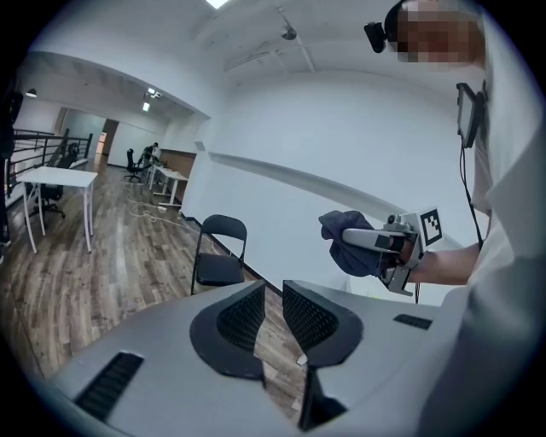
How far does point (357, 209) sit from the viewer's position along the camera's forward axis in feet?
3.696

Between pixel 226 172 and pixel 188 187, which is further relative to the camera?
pixel 188 187

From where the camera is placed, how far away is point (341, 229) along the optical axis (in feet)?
0.640

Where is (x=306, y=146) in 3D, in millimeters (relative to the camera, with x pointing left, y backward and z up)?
(-346, -1270, 778)

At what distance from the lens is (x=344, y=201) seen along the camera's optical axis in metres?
1.198

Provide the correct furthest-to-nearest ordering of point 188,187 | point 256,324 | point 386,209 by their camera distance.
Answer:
point 188,187 → point 386,209 → point 256,324

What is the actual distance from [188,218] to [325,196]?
2771 mm

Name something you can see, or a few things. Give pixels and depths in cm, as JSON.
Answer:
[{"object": "cloth", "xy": [345, 247], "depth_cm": 19.6}]

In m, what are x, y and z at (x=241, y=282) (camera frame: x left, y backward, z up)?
(0.273, -0.985, -0.535)

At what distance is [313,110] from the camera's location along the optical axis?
1.231m

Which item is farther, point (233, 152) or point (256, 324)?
point (233, 152)

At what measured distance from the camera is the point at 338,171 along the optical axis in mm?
1108

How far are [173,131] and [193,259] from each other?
5132 mm

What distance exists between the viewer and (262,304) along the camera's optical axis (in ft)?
0.320

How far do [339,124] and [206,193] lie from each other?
2546mm

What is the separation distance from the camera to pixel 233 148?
6.182 feet

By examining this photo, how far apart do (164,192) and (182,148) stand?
1.439 metres

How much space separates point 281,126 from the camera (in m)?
1.441
